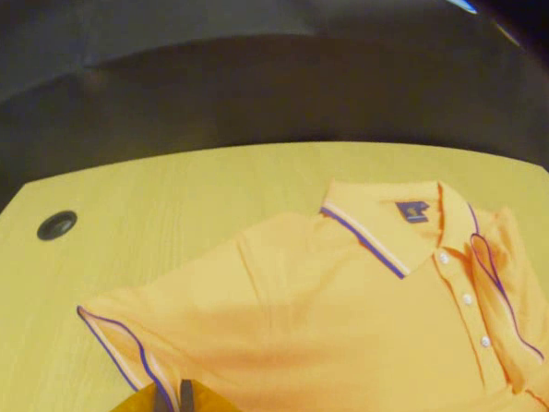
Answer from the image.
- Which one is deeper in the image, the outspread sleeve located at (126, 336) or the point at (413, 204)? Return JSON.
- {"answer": "point at (413, 204)"}
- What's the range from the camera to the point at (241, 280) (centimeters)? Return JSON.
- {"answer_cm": 22.2}
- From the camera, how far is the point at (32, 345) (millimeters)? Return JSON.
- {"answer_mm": 153}
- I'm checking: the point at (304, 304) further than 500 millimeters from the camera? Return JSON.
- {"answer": false}
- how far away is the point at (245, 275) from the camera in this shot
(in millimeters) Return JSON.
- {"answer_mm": 226}
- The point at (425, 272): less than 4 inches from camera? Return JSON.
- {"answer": false}
